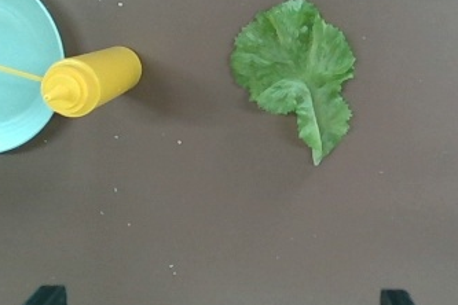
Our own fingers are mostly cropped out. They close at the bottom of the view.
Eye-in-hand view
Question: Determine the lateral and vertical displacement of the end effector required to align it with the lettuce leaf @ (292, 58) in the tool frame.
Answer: Right: 44 millimeters, up: 66 millimeters

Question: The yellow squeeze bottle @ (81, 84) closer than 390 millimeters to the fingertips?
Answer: Yes

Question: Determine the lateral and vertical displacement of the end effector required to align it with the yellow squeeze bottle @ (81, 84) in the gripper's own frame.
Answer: Left: 129 millimeters, up: 49 millimeters

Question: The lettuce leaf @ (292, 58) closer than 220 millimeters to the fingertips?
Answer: No

